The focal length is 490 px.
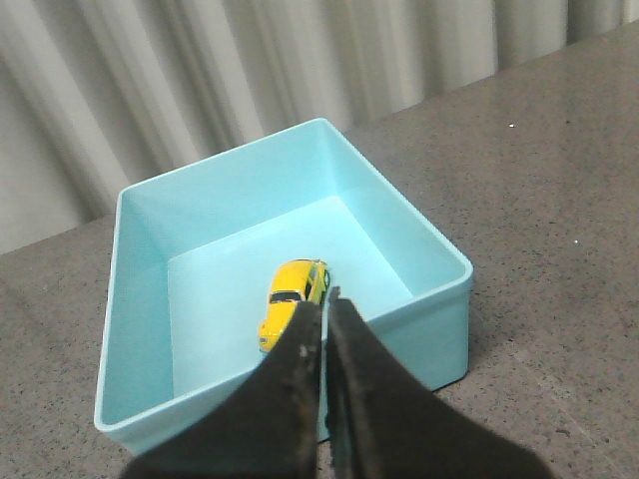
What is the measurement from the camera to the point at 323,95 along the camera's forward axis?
0.753m

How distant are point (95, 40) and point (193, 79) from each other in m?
0.127

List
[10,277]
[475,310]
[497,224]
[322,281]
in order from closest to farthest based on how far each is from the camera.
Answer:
[475,310]
[322,281]
[497,224]
[10,277]

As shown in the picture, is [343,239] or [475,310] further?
[343,239]

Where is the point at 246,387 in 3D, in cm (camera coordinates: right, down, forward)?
(-1.1, 2.5, 7.5)

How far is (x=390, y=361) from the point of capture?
84 mm

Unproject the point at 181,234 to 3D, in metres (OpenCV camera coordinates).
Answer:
(-0.158, 0.016, 0.560)

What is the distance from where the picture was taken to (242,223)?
1.893 feet

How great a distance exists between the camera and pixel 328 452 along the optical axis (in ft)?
1.116

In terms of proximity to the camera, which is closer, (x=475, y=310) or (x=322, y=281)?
(x=475, y=310)

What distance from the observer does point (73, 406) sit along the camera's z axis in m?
0.432

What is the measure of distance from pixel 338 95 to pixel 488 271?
1.346 feet

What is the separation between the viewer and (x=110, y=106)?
2.170 ft

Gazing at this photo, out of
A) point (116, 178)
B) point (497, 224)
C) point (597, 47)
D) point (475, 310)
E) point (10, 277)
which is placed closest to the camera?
point (475, 310)

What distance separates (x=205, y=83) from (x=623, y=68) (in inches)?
24.18

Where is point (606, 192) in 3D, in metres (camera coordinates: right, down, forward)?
(0.293, -0.028, 0.509)

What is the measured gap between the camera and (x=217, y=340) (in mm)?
446

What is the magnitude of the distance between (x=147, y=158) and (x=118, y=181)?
5.4 centimetres

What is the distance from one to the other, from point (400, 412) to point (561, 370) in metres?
0.337

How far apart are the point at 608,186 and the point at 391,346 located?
0.347m

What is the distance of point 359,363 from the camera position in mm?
82

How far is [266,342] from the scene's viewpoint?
400 mm

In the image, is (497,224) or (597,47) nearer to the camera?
(497,224)
